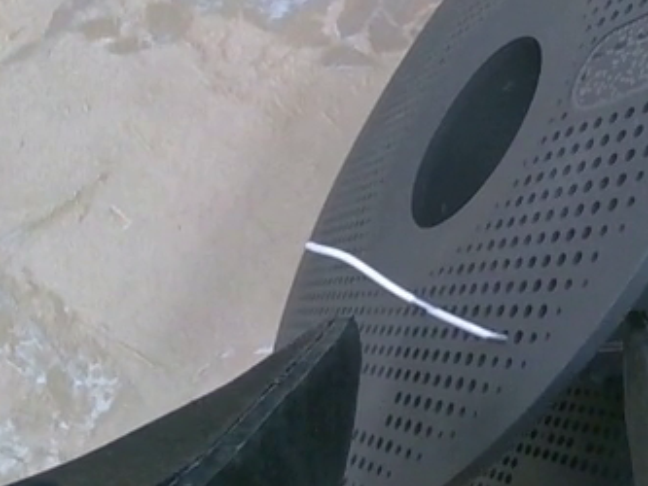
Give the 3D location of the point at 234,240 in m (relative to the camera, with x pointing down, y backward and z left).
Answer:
(-0.002, -0.325, 0.031)

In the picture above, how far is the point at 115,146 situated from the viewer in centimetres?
33.6

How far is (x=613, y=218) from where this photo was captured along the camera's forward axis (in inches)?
4.95

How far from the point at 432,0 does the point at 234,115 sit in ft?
0.305

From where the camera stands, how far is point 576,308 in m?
0.126

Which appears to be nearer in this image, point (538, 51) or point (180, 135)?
point (538, 51)

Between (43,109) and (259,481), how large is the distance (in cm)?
27.3

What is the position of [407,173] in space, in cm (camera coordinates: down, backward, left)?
(-1.8, -22.1, -2.2)

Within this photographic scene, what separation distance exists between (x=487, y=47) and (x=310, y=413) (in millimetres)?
128

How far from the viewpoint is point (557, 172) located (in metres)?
0.150

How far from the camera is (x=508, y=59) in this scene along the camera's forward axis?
20.1 cm

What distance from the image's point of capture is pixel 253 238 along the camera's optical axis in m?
0.325

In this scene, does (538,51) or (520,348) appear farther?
(538,51)

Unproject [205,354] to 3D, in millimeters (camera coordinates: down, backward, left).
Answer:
(39, -316, 39)

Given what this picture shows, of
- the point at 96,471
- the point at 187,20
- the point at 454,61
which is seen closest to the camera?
the point at 96,471

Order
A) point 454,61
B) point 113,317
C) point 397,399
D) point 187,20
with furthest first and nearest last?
point 187,20, point 113,317, point 454,61, point 397,399

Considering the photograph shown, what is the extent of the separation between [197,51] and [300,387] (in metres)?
0.255

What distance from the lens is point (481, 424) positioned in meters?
0.136

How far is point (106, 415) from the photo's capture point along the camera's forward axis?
314 millimetres

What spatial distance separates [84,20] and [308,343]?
0.839ft

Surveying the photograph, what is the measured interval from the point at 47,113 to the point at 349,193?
0.140m

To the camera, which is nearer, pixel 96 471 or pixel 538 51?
pixel 96 471

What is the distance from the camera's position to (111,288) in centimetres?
32.4
